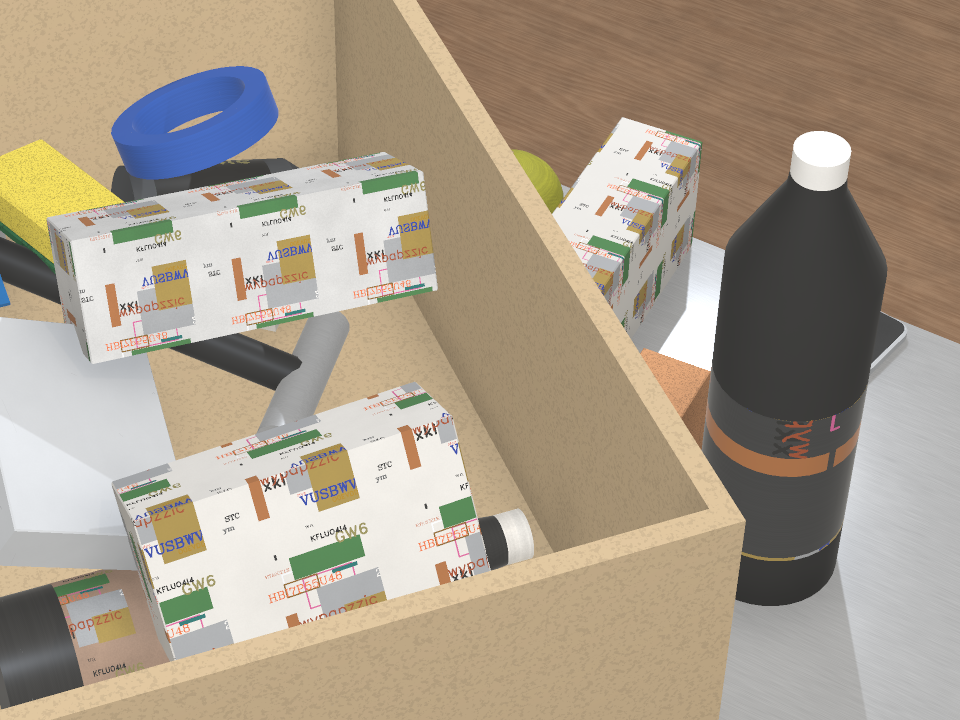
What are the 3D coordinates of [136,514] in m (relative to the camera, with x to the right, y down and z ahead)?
(-0.174, 0.078, 1.248)

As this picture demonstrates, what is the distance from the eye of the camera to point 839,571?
1482 mm

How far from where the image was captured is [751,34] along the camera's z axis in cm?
343.3

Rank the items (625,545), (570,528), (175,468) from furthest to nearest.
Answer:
(570,528)
(175,468)
(625,545)

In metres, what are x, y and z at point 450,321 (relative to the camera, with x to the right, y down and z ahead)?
(-0.019, -0.025, 1.576)

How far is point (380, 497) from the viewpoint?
1.277m

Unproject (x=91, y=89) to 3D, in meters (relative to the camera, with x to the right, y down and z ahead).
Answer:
(-0.256, -0.179, 1.628)

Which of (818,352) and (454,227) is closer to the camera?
(818,352)

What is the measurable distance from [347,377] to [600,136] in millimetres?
1716

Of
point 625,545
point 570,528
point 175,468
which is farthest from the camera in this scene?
point 570,528

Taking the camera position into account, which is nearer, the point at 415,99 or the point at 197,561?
the point at 197,561

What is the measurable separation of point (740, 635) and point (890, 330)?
0.281 meters

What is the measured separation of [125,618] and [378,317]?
0.367m

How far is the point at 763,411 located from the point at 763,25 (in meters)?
2.165

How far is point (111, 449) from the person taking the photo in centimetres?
133.5

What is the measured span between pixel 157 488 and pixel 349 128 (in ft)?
1.591

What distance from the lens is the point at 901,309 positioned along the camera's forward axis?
3.027 meters

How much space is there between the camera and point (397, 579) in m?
1.292

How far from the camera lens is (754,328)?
132.1 centimetres

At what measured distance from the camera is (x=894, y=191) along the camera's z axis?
3191 mm

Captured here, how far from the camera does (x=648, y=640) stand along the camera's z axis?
1.248 m

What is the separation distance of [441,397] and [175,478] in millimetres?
327
